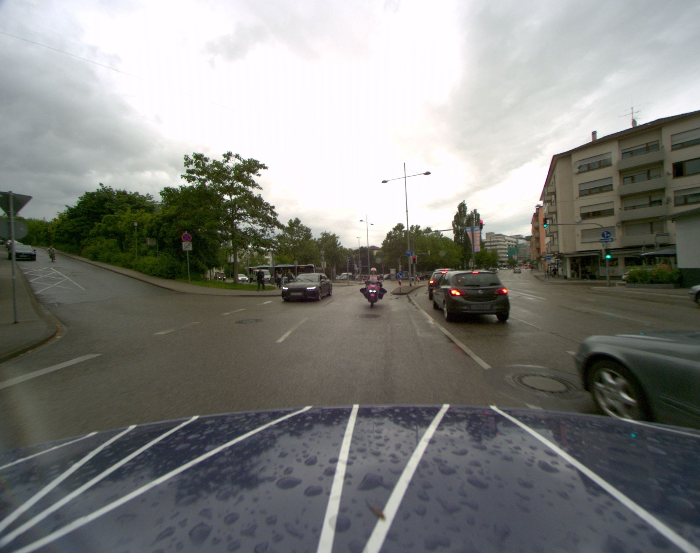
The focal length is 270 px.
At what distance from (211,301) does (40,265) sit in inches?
1008

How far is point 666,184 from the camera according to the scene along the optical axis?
87.4ft

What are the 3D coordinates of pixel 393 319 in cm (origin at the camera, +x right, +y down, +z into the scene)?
(151, 145, 916)

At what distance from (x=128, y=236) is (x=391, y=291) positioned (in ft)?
90.1

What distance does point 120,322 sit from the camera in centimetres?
906

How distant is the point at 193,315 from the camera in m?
10.1

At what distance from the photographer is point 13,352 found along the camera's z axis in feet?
18.3

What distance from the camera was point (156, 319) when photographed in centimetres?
954

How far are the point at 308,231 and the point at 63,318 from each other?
106 feet

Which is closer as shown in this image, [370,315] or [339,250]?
[370,315]

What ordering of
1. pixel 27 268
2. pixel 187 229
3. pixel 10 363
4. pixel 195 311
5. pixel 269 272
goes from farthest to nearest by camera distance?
1. pixel 269 272
2. pixel 27 268
3. pixel 187 229
4. pixel 195 311
5. pixel 10 363

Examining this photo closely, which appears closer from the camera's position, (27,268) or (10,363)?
(10,363)

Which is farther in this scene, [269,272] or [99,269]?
[269,272]

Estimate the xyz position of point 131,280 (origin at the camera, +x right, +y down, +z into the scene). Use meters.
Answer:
(-16.48, 0.26, 20.65)

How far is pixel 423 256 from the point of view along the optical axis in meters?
68.3

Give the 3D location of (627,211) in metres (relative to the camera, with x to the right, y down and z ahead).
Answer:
(30.73, -7.15, 28.56)

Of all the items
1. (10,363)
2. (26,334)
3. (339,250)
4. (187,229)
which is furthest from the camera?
(339,250)

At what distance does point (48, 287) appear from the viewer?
16147mm

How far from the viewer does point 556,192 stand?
37214mm

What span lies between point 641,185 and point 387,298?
33.2 m

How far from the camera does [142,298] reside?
14433 millimetres

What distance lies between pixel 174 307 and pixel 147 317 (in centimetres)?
233

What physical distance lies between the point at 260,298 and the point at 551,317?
1424 cm
